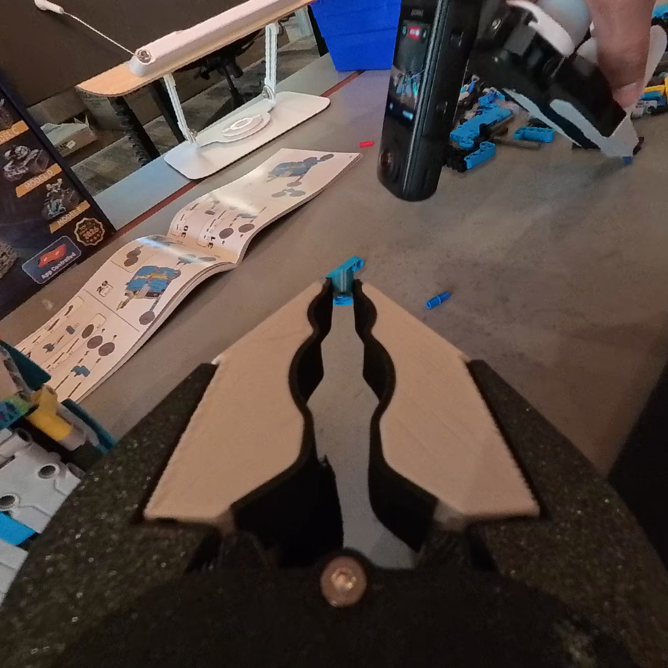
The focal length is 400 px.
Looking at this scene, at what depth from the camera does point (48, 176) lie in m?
0.403

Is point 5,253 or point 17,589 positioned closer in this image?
point 17,589

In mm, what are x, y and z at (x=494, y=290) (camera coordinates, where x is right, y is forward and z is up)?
(99, 243, 27)

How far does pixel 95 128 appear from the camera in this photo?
134.67 inches

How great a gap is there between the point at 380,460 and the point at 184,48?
486 millimetres

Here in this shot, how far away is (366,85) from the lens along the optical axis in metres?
0.560

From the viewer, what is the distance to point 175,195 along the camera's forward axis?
0.497 metres

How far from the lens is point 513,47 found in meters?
0.182

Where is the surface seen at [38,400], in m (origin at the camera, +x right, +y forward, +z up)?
(-0.118, 0.167, -0.026)

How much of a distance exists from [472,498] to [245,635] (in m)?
0.038

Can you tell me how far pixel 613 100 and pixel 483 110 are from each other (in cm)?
20.5

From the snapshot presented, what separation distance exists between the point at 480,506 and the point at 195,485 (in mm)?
47

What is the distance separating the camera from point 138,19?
397 millimetres

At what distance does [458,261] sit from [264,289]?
0.147 meters

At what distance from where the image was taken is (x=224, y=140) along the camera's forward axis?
1.836 ft

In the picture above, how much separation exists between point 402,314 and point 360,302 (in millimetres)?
18

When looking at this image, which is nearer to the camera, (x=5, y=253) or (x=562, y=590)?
(x=562, y=590)

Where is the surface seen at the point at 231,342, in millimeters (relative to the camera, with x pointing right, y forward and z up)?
(-72, 287, -5)

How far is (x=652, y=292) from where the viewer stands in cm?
20.8

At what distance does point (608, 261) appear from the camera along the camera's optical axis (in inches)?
9.07
